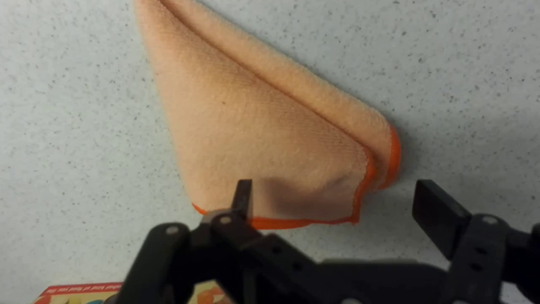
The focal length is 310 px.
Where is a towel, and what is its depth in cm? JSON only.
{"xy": [267, 127], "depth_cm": 16.9}
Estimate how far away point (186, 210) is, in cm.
23.9
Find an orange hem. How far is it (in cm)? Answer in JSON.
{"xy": [394, 161], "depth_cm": 17.5}
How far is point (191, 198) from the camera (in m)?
0.208
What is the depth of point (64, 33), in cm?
20.1
